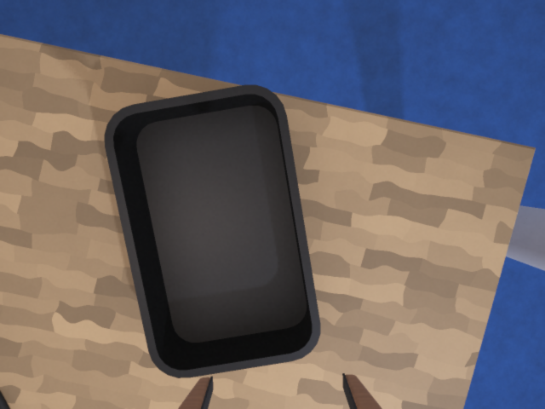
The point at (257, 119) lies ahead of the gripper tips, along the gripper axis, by five inches.
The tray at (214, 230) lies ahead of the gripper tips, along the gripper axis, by five inches.
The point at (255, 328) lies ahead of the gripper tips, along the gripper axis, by five inches.
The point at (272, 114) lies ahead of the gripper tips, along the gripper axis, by five inches.
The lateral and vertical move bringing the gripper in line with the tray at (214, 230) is two inches to the left and two inches up.
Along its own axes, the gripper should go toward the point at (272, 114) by zero inches to the left and five inches up.
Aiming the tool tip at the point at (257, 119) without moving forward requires one inch to the left and five inches up.
